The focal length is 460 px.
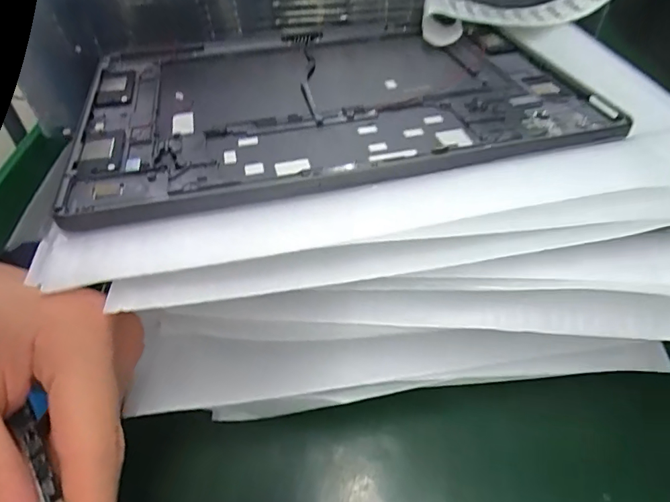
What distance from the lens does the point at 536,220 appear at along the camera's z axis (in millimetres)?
179

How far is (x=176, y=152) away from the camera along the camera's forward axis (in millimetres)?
215

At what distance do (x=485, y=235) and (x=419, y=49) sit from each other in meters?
0.163

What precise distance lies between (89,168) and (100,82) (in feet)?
0.287

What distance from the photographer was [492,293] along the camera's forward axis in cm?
19.4

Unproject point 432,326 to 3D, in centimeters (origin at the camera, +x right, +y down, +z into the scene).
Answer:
(4.3, 3.4, 20.5)

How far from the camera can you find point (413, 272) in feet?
0.609

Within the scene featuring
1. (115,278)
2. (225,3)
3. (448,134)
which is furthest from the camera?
(225,3)

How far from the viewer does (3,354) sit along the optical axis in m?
0.155

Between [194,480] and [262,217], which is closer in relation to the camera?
[262,217]

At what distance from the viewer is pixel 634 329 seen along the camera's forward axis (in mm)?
199

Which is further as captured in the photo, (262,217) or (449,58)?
(449,58)

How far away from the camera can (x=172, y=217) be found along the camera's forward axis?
18.2cm

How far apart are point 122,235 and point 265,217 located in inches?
2.18

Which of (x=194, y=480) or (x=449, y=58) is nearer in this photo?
(x=194, y=480)

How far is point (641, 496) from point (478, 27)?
0.284 m

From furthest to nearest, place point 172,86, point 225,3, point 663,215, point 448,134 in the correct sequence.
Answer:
point 225,3 > point 172,86 > point 448,134 > point 663,215

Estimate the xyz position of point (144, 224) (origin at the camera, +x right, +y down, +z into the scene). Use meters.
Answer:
(-0.075, -0.010, 0.180)

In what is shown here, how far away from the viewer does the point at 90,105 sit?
247 mm

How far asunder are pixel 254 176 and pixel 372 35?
6.88 inches

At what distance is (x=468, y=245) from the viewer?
0.590 feet

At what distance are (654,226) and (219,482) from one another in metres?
0.235

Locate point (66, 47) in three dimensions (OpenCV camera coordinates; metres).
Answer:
(-0.183, -0.139, 0.315)
